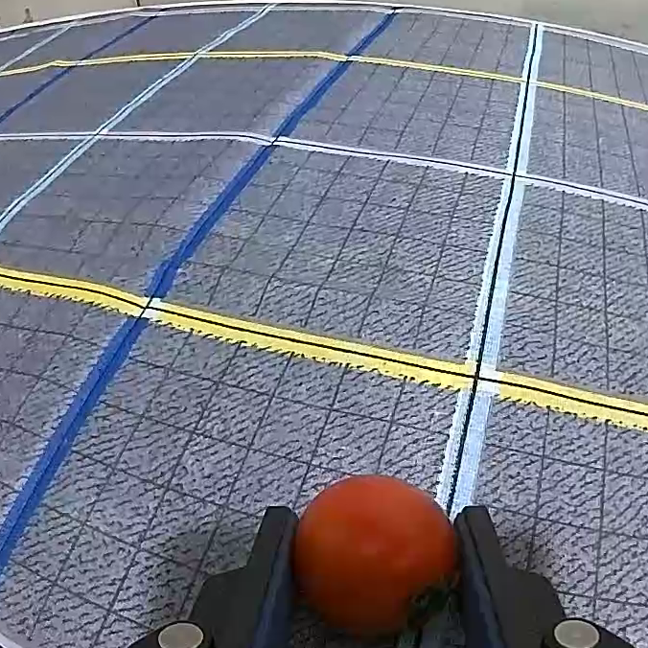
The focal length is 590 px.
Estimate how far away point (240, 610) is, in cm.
8.3
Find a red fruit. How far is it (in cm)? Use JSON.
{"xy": [374, 551], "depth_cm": 9.8}
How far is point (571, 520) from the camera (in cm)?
12.9
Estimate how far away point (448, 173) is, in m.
0.222
